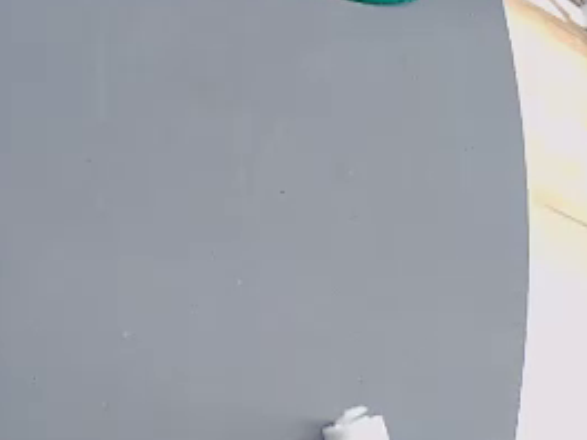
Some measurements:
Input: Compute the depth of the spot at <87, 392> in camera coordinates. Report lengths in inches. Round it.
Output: The depth is 7 inches.
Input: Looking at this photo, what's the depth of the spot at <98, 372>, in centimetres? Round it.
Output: Approximately 18 centimetres.
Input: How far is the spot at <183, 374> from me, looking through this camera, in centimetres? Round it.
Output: 19 centimetres, roughly.
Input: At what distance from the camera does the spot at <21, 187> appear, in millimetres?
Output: Close to 199 millimetres.
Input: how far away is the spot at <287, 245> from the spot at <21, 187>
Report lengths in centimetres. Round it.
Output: 9 centimetres
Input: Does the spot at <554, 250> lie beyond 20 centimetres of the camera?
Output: Yes.
